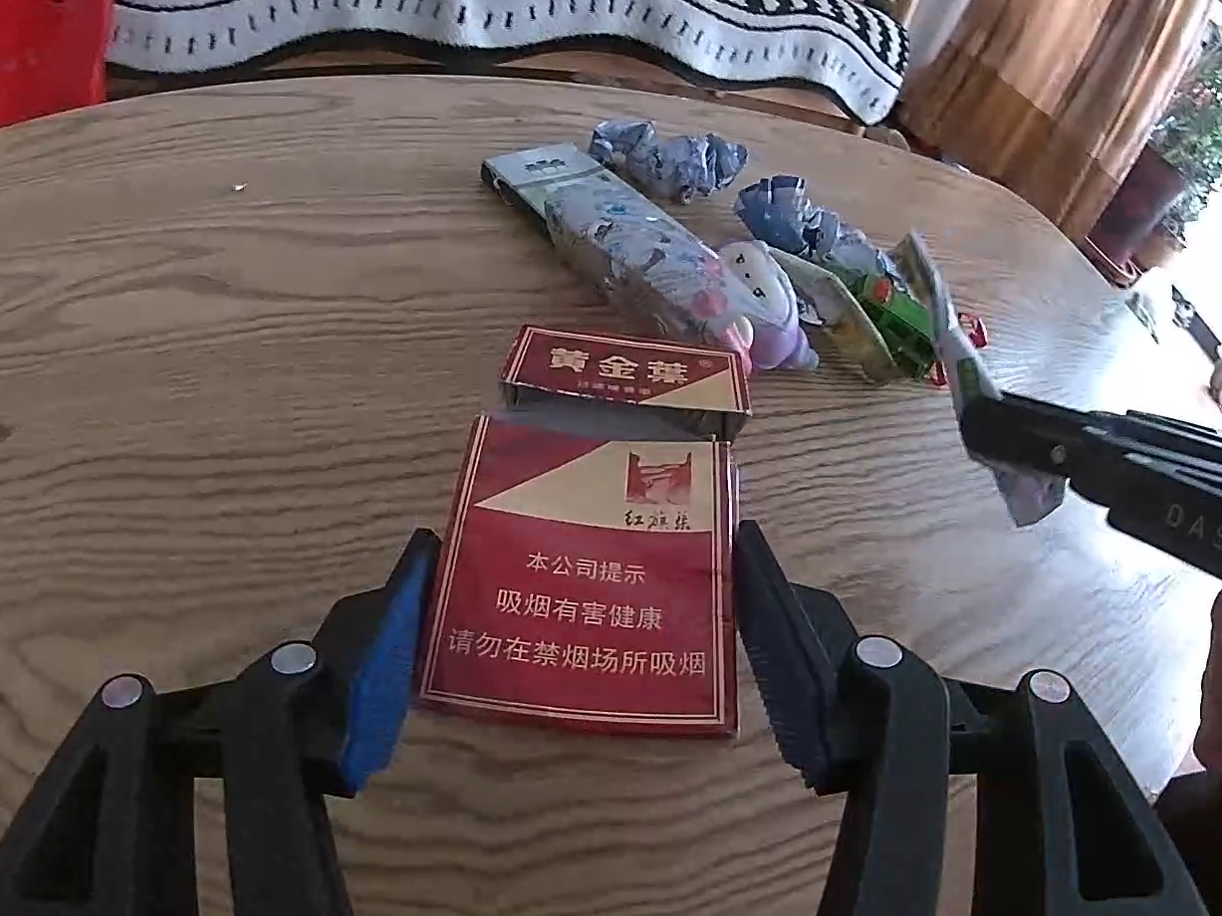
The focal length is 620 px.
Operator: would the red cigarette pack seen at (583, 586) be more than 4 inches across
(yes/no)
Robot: no
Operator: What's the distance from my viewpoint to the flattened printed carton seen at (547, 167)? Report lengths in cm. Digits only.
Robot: 29.5
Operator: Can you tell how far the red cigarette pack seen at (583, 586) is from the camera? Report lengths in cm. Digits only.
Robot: 10.6
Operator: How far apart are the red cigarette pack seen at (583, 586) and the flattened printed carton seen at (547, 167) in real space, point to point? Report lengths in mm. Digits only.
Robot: 240
